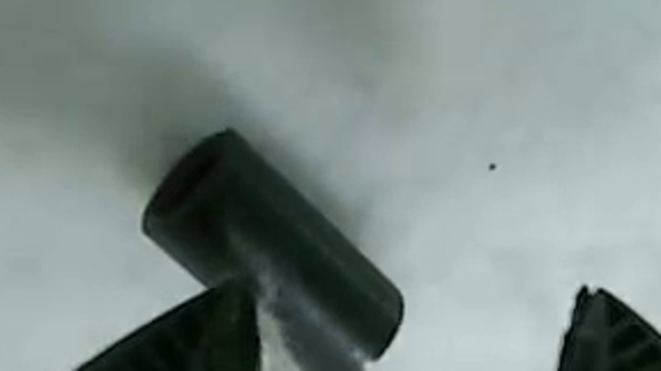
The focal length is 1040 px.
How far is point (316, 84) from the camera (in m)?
0.141
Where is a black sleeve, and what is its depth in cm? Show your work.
Location: (266, 259)
Opposite edges: (173, 166), (378, 358)
Size in pixels = √((378 - 173)² + (358 - 166)²) = 281 px
True size ≈ 3.7 cm
Distance = focal length · true size / size in pixels = 1040 · 3.7 / 281 = 13.7 cm
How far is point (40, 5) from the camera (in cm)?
12.7
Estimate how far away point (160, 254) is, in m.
0.139
